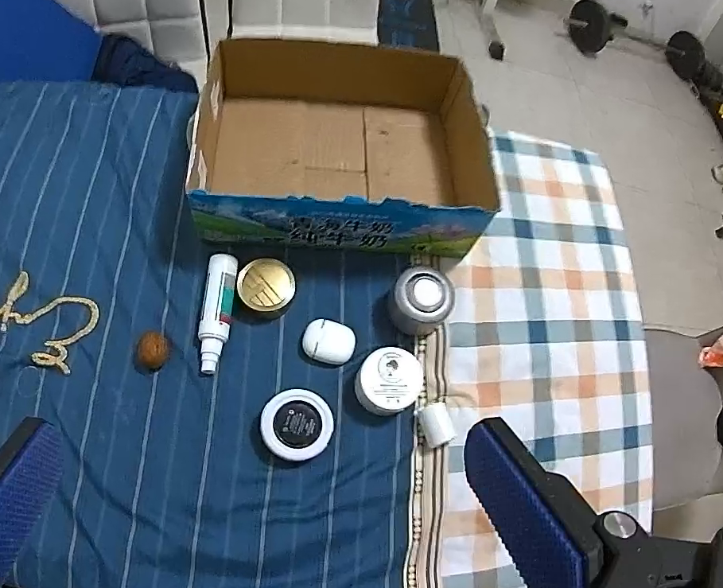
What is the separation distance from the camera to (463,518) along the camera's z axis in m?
0.493

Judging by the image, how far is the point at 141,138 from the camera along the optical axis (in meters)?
0.599

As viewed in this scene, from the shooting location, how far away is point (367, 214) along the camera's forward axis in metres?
0.504

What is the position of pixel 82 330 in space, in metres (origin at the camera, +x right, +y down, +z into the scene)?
(-0.310, 0.045, 0.492)

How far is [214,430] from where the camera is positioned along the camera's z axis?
49.1 cm

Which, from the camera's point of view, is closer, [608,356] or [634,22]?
[608,356]

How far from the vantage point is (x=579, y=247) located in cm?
64.9

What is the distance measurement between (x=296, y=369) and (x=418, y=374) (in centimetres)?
13.1

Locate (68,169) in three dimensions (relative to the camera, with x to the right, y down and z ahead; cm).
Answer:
(-38.2, -16.3, 55.5)

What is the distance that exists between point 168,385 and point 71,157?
342 mm

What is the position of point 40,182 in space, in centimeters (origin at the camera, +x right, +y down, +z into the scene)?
(-41.3, -14.4, 53.6)

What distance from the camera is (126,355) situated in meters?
0.497

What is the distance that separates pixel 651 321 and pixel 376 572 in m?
1.540

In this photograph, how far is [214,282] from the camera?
51.5 centimetres

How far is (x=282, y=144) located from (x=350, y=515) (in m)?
0.459

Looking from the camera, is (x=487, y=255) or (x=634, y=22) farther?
(x=634, y=22)

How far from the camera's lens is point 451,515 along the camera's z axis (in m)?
0.492

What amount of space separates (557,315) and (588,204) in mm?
195

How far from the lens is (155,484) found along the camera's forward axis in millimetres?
457

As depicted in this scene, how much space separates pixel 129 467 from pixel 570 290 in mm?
574
